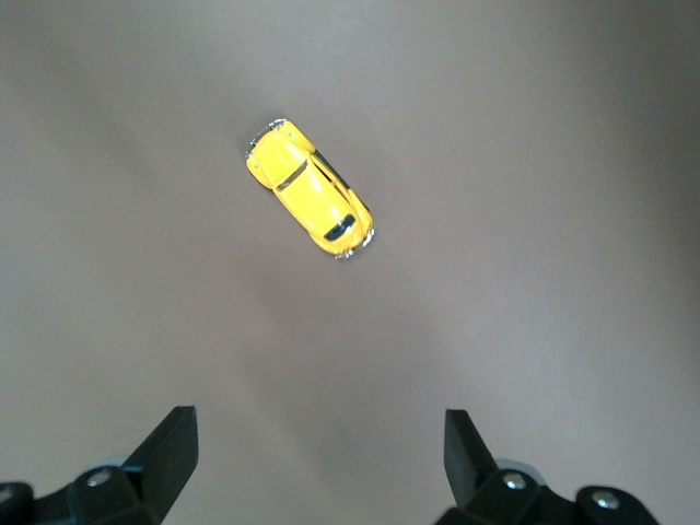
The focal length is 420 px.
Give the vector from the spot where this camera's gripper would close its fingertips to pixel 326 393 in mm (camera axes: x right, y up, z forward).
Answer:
(-12, -51, 200)

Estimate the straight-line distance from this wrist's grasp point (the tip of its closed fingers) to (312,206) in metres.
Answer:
0.165

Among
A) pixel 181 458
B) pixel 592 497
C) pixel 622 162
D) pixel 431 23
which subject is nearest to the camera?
pixel 592 497

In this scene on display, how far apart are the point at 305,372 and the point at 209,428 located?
0.337 ft

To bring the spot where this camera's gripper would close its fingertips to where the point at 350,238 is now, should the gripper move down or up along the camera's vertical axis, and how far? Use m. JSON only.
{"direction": "up", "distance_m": 0.078}

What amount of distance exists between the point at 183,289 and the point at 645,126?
0.378 m

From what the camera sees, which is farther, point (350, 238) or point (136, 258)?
point (136, 258)

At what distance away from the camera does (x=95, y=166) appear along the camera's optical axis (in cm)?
32.2

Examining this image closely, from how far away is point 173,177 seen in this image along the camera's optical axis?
32.4cm

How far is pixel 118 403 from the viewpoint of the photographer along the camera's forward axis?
1.207 feet

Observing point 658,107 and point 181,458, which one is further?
point 658,107

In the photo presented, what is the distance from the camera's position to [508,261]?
1.105ft

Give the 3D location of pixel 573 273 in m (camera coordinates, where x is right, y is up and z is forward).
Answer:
(0.178, -0.008, 0.338)

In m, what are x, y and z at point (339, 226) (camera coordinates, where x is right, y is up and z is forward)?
(-0.009, 0.026, 0.298)

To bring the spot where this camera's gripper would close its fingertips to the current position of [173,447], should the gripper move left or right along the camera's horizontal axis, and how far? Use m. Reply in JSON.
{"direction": "left", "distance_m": 0.044}

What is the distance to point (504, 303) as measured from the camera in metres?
0.345

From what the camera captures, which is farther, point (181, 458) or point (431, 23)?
point (431, 23)

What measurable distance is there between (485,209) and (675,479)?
1.017ft

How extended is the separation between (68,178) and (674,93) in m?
0.459

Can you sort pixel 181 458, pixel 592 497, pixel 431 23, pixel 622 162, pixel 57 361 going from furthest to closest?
1. pixel 57 361
2. pixel 622 162
3. pixel 431 23
4. pixel 181 458
5. pixel 592 497

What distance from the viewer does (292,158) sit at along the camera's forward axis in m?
0.292

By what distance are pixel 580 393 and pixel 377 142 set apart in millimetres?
273

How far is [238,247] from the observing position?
1.103ft

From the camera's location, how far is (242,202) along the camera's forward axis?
0.328 m

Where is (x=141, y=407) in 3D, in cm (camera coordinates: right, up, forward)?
(-18.5, -12.6, 36.9)

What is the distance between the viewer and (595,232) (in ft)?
1.084

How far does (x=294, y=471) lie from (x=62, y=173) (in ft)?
1.035
